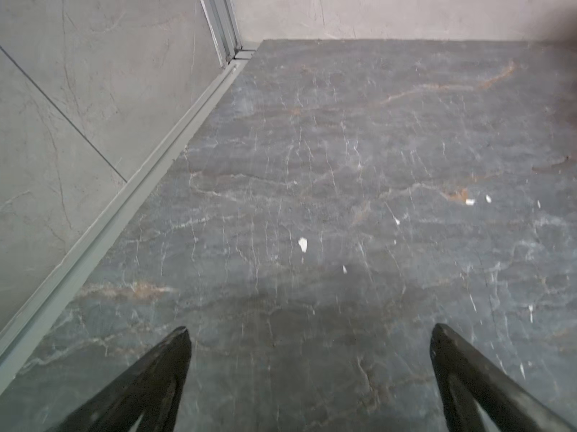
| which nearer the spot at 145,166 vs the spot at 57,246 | The spot at 57,246. |
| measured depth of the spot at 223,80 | 39.8 cm. |
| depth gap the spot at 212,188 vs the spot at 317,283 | 6.6 cm. |
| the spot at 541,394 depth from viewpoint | 10.8 cm. |
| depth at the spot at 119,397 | 6.8 cm. |
